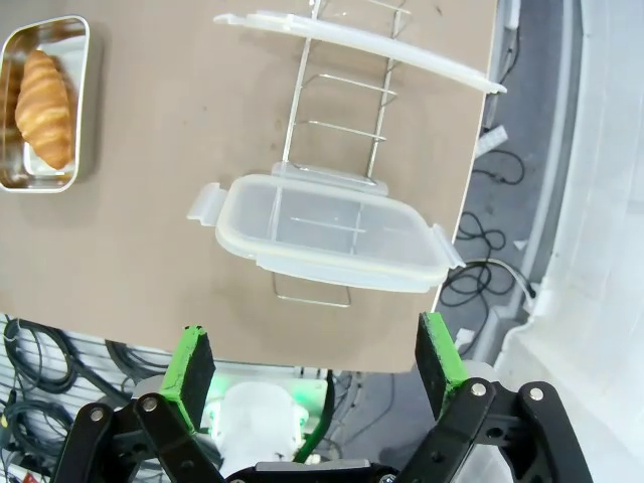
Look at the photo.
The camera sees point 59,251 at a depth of 35.6 cm.
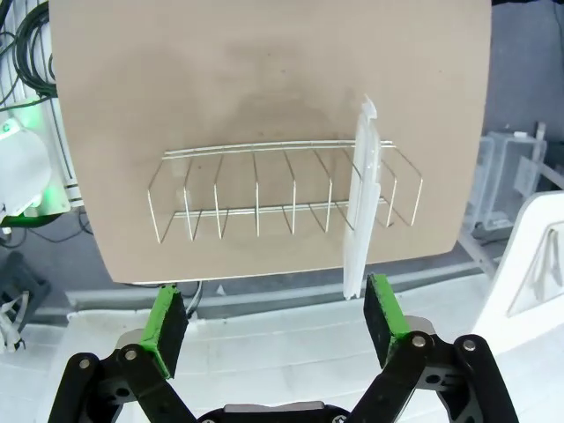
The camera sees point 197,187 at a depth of 41.5 cm.
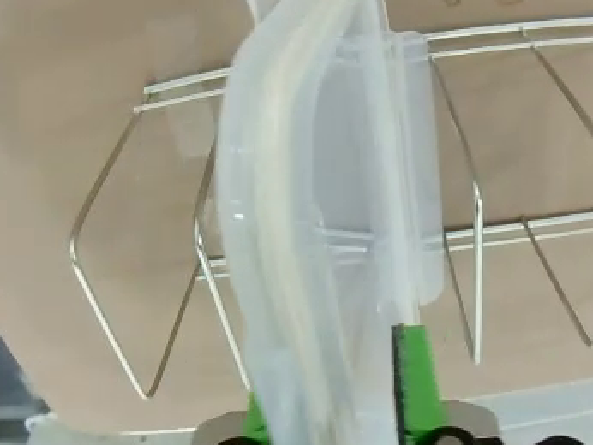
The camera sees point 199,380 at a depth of 33.9 cm.
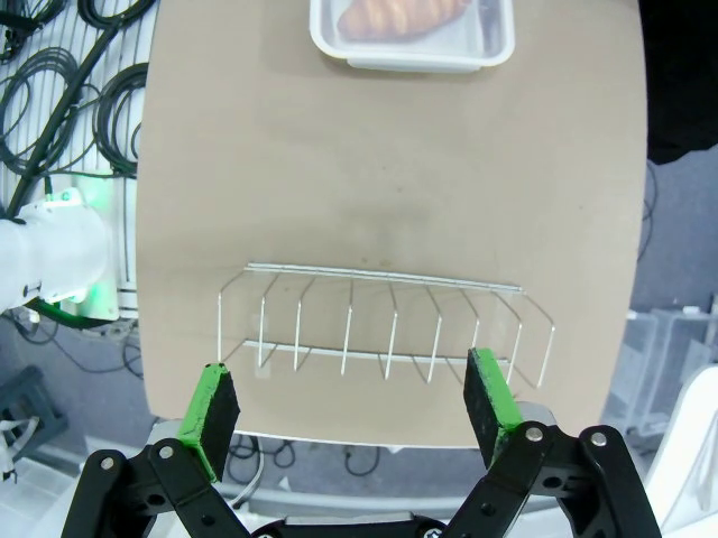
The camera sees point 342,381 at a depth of 44.8 cm.
